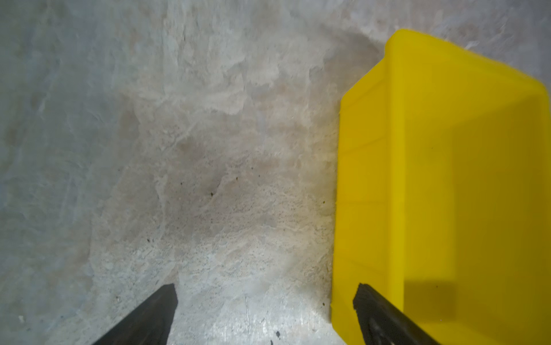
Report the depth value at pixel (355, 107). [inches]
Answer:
7.7 inches
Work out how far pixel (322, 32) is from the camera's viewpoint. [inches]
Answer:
9.3 inches
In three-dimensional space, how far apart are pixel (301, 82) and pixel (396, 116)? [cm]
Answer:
10.7 centimetres
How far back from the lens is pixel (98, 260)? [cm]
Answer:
13.9 centimetres
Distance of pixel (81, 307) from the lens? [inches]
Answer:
5.2 inches
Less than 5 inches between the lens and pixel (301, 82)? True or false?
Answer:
False
